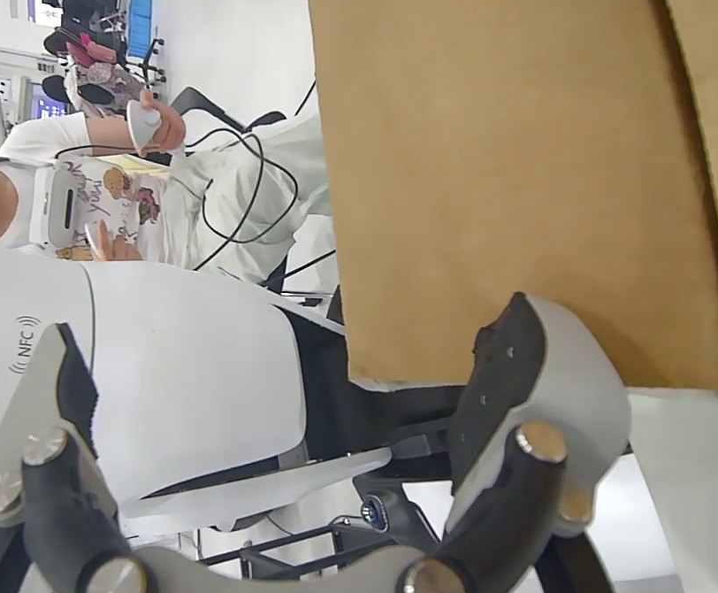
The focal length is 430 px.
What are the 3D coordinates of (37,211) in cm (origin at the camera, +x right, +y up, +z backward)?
(-65.5, 17.3, -76.1)

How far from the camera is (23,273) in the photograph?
9.98 inches

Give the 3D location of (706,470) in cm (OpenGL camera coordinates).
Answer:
(17.8, -8.9, -22.6)

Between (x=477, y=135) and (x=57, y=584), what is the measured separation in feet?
0.453

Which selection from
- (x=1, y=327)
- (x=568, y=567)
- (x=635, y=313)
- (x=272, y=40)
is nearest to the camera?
(x=568, y=567)

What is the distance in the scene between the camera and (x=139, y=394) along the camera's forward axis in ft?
0.872

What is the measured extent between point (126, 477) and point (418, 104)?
0.280 metres

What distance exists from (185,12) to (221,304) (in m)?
3.557

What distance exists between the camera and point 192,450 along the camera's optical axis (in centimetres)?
28.6

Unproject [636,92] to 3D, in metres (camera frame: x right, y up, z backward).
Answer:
(0.060, 0.044, -0.097)

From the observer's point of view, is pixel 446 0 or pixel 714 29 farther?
pixel 446 0

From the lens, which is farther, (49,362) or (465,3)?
(465,3)

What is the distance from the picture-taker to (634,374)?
0.099 m

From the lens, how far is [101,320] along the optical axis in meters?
0.268

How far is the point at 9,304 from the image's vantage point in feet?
0.759

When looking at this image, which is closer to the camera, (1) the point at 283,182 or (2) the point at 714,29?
(2) the point at 714,29

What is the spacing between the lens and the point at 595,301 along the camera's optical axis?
10.5cm

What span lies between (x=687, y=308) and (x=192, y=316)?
303mm

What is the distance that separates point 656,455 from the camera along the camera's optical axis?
0.246 metres

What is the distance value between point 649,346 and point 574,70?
0.218 feet

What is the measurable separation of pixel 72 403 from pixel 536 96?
5.35 inches

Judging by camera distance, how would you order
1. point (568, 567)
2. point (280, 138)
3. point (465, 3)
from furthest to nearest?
point (280, 138), point (465, 3), point (568, 567)

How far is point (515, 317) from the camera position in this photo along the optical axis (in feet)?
0.334
